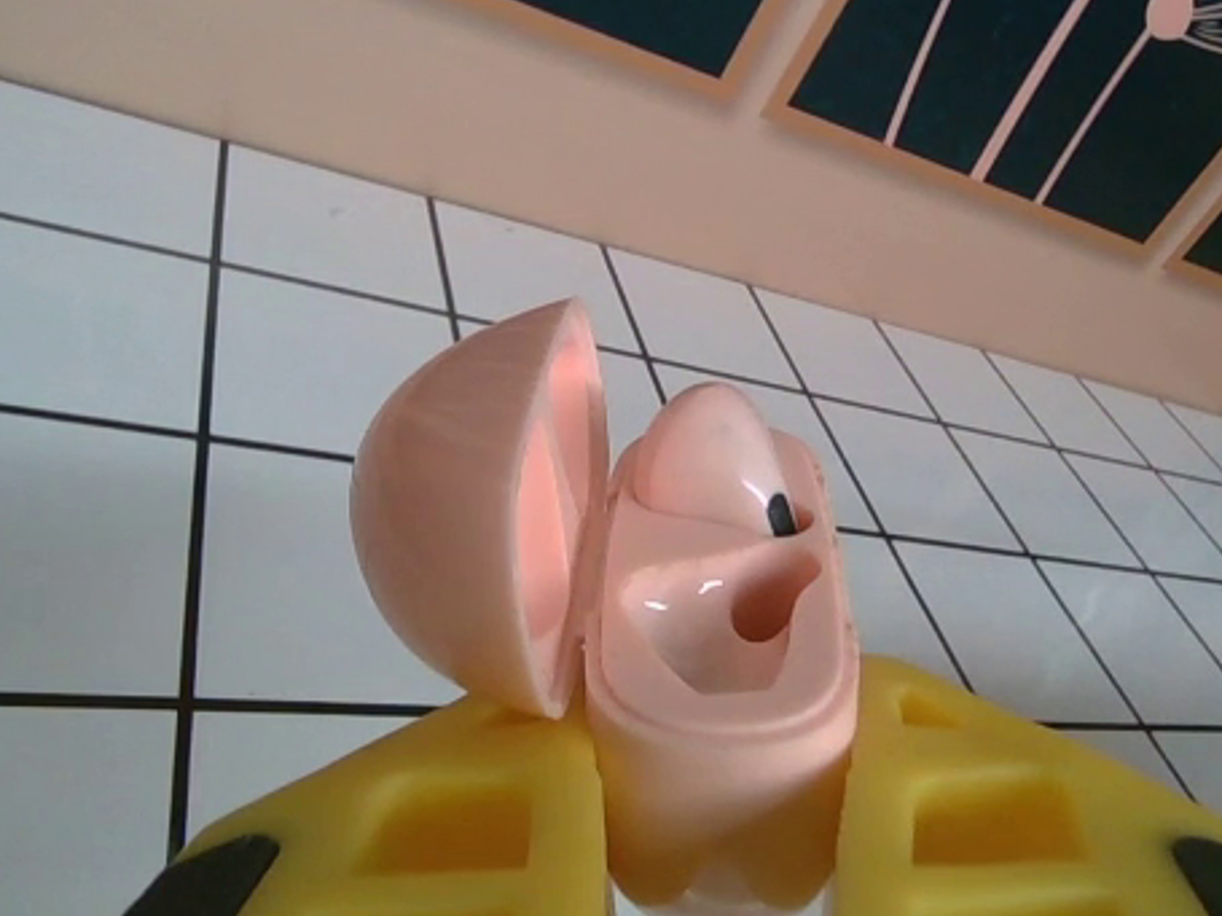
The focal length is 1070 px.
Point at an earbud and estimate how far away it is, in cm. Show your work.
Location: (702, 458)
Opposite edges: (643, 438), (777, 466)
Apparent size = √((777 - 643)² + (466 - 438)²) = 137 px
True size ≈ 1.2 cm
Distance from the camera = focal length × true size / apparent size = 1070 × 1.2 / 137 = 9.4 cm
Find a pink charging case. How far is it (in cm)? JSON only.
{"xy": [517, 565], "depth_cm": 6.9}
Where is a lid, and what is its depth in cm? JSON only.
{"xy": [482, 476], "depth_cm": 7.1}
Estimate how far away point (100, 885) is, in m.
0.23
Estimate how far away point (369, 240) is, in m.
0.48
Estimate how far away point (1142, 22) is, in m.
0.61
